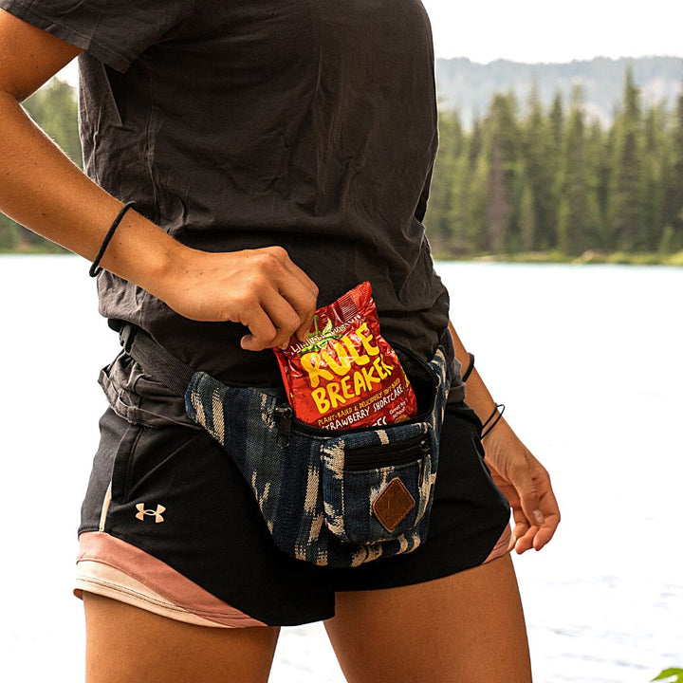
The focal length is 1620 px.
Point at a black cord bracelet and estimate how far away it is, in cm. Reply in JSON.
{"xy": [107, 239], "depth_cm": 133.1}
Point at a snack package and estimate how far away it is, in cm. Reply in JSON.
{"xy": [345, 369], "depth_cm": 140.7}
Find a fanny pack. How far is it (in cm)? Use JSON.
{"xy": [319, 463], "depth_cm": 141.7}
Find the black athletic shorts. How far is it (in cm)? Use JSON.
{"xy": [228, 544], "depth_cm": 142.9}
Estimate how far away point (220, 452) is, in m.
1.431
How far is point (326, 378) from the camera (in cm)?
140.7
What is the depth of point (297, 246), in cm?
142.4
